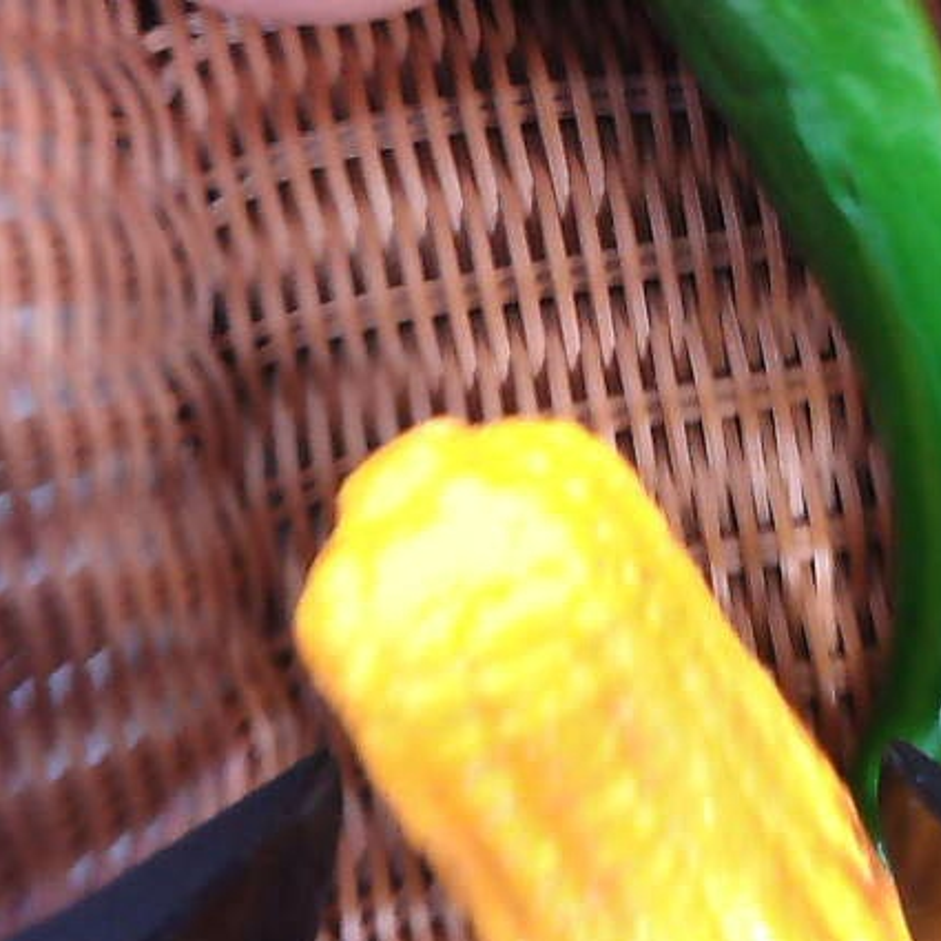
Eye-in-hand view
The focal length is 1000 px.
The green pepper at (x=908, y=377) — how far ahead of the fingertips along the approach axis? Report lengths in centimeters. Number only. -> 2.7
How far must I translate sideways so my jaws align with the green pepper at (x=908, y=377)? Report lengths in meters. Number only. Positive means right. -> +0.038
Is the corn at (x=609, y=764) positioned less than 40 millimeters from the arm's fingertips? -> yes
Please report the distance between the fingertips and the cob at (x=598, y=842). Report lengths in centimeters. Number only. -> 1.5
